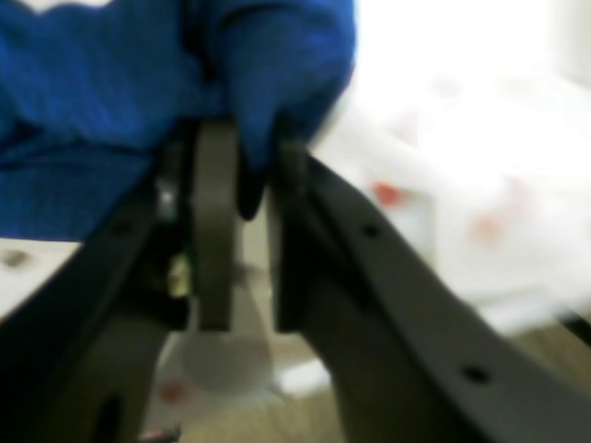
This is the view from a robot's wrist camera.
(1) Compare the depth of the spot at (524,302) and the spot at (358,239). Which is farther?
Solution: the spot at (524,302)
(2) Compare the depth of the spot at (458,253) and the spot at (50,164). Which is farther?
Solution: the spot at (458,253)
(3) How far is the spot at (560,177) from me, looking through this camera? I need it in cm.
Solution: 13.9 cm
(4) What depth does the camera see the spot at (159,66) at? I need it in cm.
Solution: 10.8 cm
